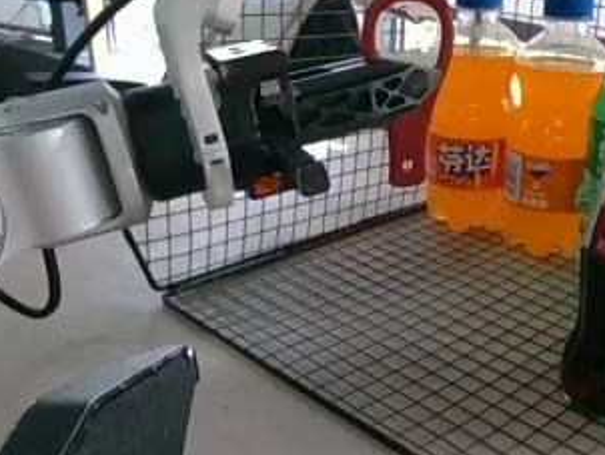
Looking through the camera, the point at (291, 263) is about 49 centimeters away.
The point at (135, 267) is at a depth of 49 centimeters.
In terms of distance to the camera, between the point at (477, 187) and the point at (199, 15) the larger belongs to the point at (477, 187).
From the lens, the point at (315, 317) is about 43 centimeters away.
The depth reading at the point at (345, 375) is 37 centimeters.
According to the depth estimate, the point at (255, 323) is 42 centimeters from the camera.
